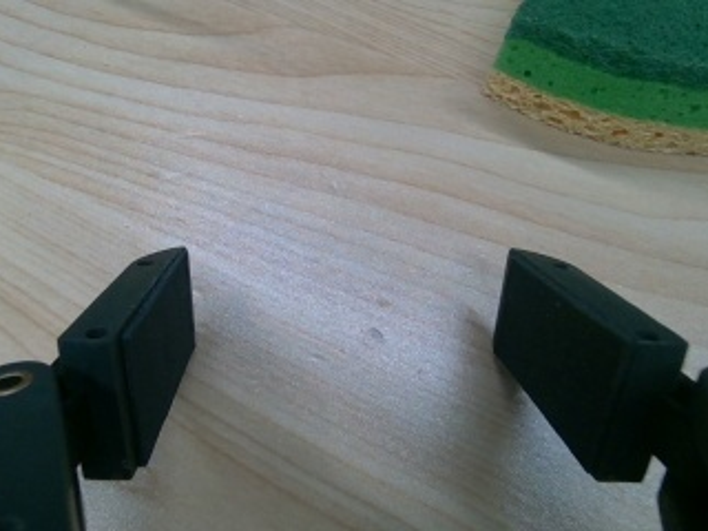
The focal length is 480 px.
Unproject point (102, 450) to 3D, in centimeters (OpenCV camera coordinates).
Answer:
(-3.5, 2.6, 6.3)

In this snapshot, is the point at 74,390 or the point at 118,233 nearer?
the point at 74,390

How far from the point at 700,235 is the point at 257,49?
0.434ft

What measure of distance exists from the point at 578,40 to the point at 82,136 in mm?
131

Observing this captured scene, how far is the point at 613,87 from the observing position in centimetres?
12.6

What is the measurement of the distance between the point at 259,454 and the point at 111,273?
55 millimetres

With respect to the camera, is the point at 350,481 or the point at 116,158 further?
the point at 116,158

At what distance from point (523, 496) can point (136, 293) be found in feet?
0.26

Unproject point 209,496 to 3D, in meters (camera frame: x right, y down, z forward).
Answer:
(-0.028, 0.044, 0.089)

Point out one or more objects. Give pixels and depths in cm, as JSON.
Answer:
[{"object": "sponge", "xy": [651, 69], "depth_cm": 12.0}]

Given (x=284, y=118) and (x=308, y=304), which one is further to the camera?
(x=284, y=118)

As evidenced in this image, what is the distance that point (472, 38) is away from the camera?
0.16 meters

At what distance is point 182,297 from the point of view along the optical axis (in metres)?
0.09

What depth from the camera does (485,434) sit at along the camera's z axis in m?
0.10

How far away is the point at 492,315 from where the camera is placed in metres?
0.11

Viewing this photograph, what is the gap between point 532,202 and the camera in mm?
128

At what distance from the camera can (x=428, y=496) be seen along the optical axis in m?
0.09

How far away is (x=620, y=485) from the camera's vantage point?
0.10 metres
